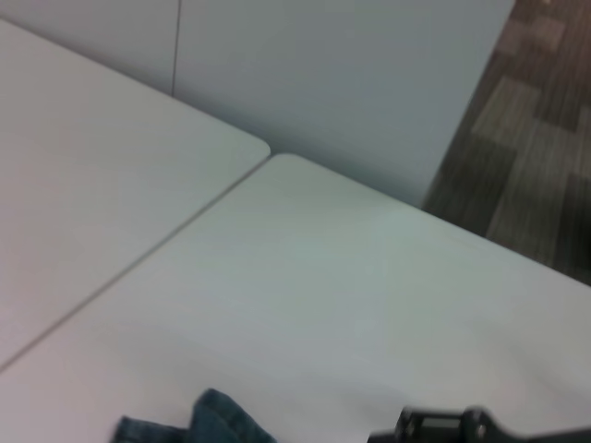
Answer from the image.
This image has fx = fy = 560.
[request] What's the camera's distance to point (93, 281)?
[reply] 0.514 m
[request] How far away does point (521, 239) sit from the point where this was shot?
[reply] 2.020 m
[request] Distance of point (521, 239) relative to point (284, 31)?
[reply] 1.583 m
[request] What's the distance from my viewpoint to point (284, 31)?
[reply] 0.706 m
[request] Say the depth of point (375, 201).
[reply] 0.702 m
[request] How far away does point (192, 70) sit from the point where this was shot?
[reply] 0.799 m
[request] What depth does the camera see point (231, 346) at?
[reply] 0.487 m
